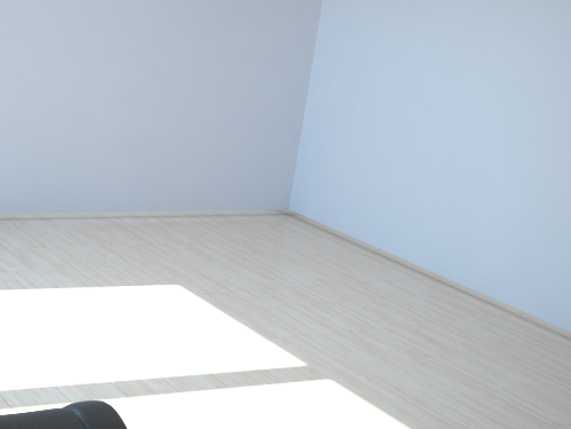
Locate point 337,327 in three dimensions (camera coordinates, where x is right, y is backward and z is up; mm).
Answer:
(281, -5529, -616)

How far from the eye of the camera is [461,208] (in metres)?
6.65

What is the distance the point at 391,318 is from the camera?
5845mm

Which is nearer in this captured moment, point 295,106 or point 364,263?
point 364,263

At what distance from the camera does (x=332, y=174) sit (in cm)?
765

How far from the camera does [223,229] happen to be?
7278mm

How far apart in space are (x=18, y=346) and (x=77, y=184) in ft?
8.12

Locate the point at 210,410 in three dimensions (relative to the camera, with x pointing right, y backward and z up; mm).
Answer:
(-313, -4207, -818)

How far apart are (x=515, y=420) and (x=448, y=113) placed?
2624mm

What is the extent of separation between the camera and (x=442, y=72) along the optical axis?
678cm

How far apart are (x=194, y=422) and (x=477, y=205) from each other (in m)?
3.09

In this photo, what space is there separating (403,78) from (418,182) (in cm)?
73

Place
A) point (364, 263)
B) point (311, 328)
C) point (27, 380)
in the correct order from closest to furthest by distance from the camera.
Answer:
point (27, 380) → point (311, 328) → point (364, 263)

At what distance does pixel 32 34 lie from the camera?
21.0ft

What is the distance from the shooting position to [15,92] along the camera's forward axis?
642 centimetres

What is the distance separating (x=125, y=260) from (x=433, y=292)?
6.47 ft

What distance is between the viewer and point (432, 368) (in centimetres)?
514

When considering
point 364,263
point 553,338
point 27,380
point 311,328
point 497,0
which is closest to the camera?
point 27,380

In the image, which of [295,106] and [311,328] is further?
[295,106]

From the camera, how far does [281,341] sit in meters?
5.17

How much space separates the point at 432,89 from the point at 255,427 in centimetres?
340

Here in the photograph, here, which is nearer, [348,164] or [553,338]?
[553,338]

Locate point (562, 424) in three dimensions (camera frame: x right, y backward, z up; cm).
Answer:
(126, -469, -96)
